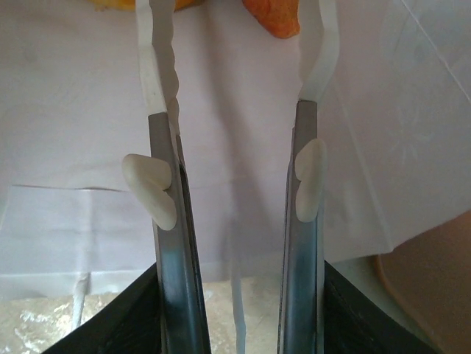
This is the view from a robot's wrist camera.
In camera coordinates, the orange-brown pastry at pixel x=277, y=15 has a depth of 0.209 m.
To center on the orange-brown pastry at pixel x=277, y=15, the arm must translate right.
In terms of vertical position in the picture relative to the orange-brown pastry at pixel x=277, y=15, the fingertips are further down.
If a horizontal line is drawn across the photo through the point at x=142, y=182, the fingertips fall below it.
